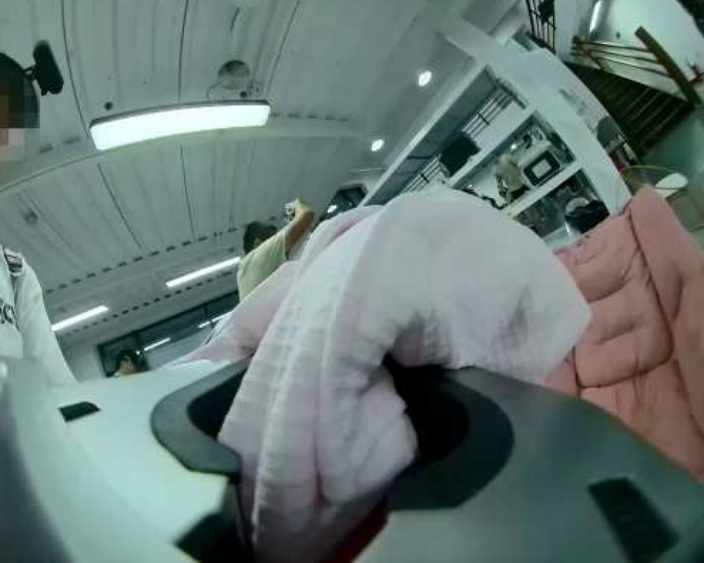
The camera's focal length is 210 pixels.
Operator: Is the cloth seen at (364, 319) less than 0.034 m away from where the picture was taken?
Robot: No
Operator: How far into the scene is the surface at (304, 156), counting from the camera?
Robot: About 2.28 m
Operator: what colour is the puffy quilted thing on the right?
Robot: salmon pink
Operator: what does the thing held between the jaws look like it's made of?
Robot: It looks like a soft, textured fabric.
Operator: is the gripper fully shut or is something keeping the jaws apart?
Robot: partly open, around the item
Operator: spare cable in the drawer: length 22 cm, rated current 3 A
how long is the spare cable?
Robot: 22 cm
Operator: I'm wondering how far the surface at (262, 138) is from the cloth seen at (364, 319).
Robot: About 2.31 m
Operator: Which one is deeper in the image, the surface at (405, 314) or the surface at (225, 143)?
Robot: The surface at (225, 143)
